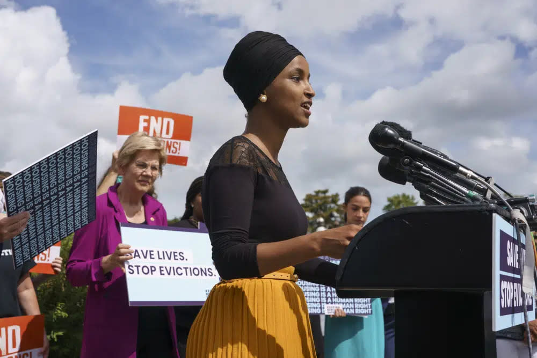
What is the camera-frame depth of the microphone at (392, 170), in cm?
219.5
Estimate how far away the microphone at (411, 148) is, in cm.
189.3
